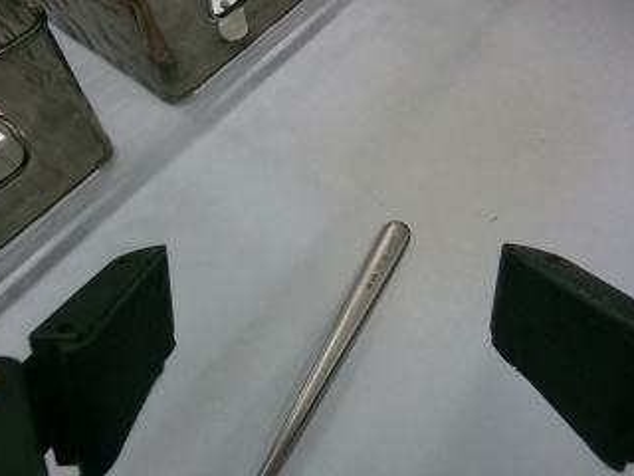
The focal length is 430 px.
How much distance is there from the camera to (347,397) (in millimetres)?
170

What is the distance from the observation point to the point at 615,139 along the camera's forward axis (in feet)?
0.766

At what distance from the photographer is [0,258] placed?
0.181 m

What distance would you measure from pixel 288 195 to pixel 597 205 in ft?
0.497

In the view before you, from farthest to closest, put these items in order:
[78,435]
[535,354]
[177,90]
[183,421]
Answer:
[177,90] > [183,421] > [535,354] > [78,435]

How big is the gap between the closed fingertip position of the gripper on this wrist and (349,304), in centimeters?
7.6

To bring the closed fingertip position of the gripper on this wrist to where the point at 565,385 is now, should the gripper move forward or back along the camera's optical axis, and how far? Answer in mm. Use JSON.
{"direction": "back", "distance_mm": 32}

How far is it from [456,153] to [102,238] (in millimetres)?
177

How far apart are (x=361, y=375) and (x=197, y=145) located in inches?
5.32

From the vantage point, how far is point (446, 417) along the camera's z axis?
16.9cm

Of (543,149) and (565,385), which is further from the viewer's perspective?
(543,149)

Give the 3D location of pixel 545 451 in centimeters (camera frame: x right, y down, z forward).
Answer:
(8.7, 8.2, 16.7)

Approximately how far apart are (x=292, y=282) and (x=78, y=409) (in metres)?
0.127

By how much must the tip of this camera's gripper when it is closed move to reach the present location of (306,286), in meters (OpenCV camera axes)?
(-0.010, 0.015, 0.075)

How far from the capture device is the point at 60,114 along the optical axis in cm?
16.7

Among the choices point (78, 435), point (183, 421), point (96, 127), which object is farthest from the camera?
point (96, 127)

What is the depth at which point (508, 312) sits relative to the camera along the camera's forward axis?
0.312 ft

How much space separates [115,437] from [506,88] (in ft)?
0.825

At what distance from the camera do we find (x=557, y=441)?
0.555ft

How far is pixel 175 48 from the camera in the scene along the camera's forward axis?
0.642ft

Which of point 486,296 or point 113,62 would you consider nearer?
point 486,296

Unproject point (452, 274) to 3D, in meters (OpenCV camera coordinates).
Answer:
(0.060, 0.016, 0.195)

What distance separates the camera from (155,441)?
15.7 cm

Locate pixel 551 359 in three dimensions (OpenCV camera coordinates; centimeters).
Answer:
(4.5, 2.3, 8.4)

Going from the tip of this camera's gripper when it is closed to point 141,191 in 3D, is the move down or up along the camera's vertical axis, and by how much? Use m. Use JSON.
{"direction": "up", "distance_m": 0.029}

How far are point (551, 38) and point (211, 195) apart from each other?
224 mm

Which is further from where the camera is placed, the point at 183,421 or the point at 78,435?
the point at 183,421
